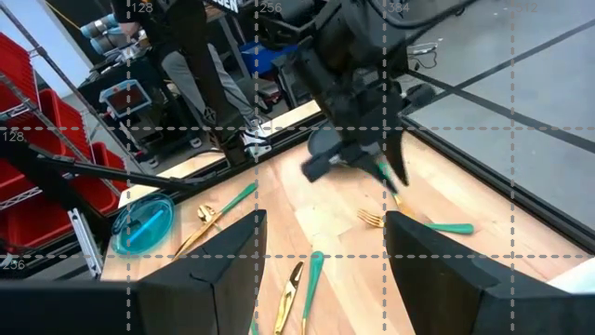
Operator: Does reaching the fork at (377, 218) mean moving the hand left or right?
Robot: Right, I think.
